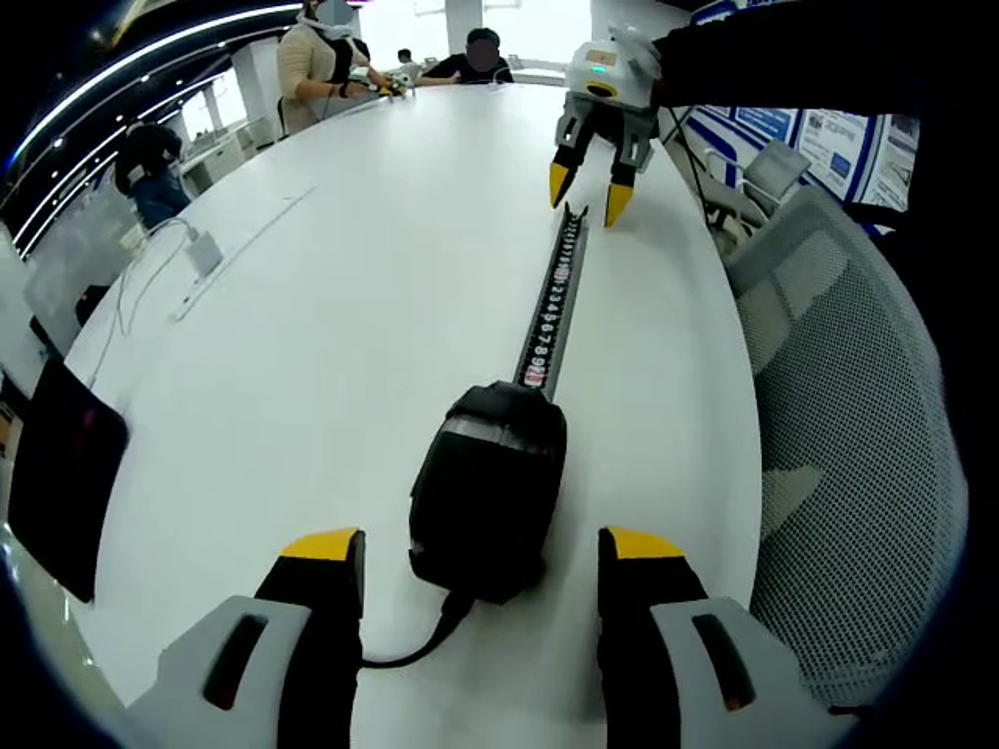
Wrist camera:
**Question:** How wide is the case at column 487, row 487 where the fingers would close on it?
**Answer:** 41mm.

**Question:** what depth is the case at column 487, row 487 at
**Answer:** 89mm.

